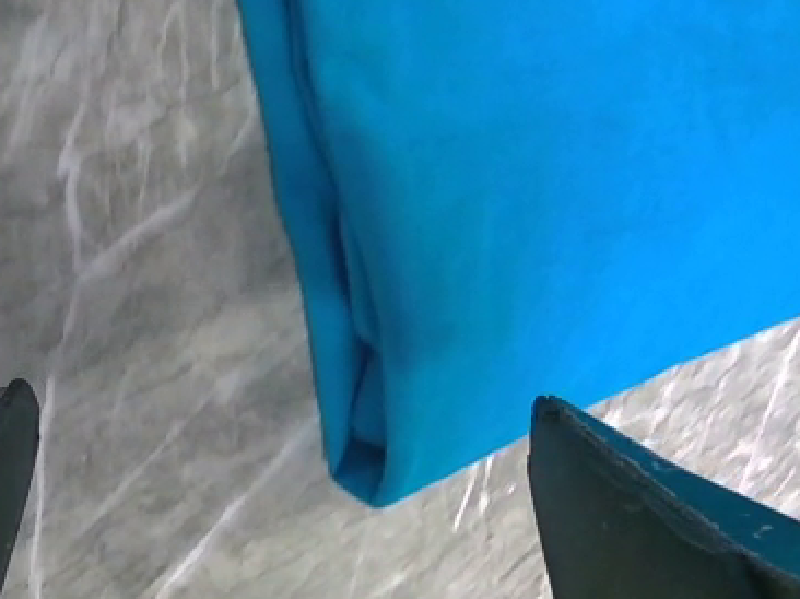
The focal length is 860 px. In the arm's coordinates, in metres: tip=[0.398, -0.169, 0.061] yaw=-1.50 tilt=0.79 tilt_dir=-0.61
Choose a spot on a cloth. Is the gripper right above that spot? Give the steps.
Cloth: at (575, 29)
Going straight down, the gripper lands at: (169, 333)
Offset right in the picture ≈ 0.089 m
Offset up in the picture ≈ 0.065 m
Picture right, in the arm's axes = (cos(yaw), sin(yaw)) = (cos(-1.50), sin(-1.50)) = (0.071, -0.997)
Picture up, in the arm's axes = (-sin(yaw), cos(yaw)) = (0.997, 0.071)
Move = offset right * picture right + offset up * picture up = 0.089 * (0.071, -0.997) + 0.065 * (0.997, 0.071) = (0.071, -0.084) m
Target = tip + move = (0.398, -0.169) + (0.071, -0.084) = (0.469, -0.253) m
Length of the move = sqrt(0.071^2 + (-0.084)^2) = 0.110 m
Lined up (within 0.02 m)? 0.110 >= 0.02, so no
